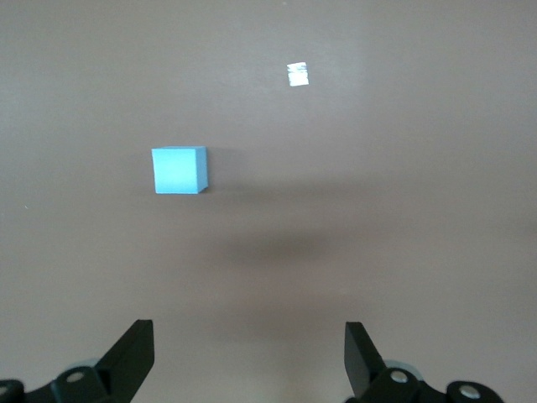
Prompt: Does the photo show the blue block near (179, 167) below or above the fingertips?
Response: above

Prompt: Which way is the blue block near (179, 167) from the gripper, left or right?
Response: left

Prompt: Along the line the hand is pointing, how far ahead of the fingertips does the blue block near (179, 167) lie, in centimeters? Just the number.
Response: 27.9

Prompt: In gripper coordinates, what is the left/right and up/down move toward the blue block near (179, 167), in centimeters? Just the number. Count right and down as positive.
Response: -11.2, -8.8

